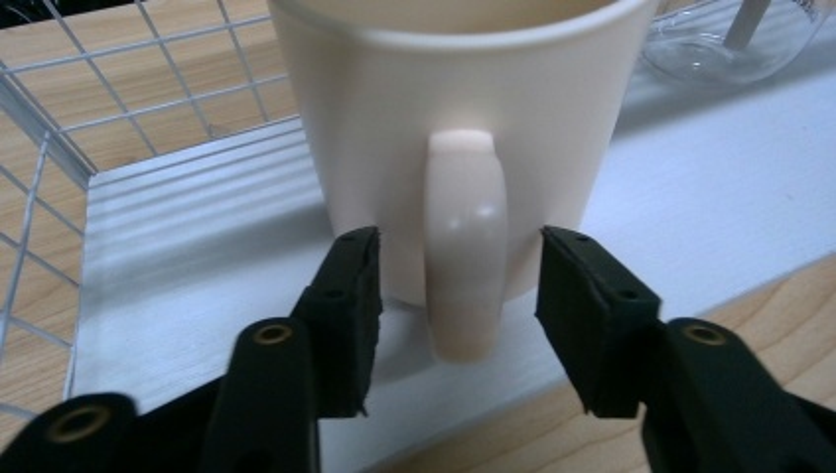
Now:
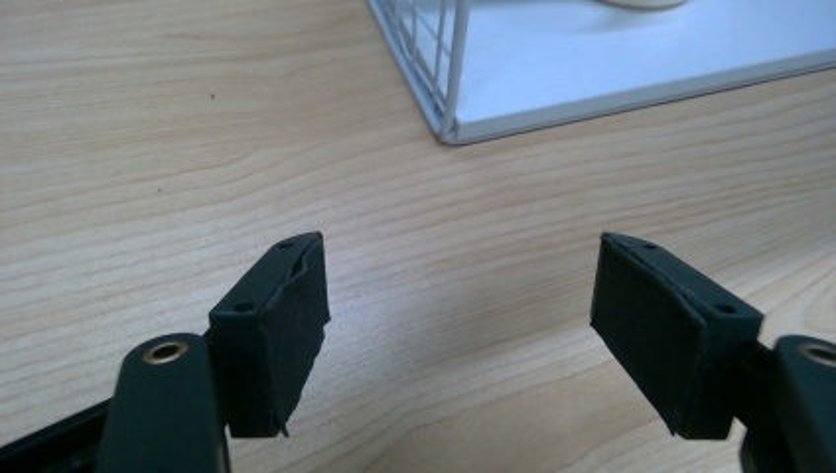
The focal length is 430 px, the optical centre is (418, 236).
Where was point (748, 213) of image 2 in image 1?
out of view
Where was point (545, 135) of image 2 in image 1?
out of view
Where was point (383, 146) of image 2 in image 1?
out of view
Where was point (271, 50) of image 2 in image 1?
out of view
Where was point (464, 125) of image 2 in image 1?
out of view
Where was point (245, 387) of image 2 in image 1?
on the gripper
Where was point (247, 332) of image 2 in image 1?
on the gripper
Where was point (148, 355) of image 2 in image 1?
on the gripper
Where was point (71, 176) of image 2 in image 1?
out of view
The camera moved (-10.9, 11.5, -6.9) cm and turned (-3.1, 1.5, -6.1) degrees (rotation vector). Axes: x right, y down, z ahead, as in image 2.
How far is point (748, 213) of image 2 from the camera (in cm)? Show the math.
Same point in image 1: out of view, so can't triangulate
Depth by eye ≈ 17.2 cm
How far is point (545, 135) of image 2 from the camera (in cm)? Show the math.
Same point in image 1: out of view, so can't triangulate
Depth by eye ≈ 19.1 cm
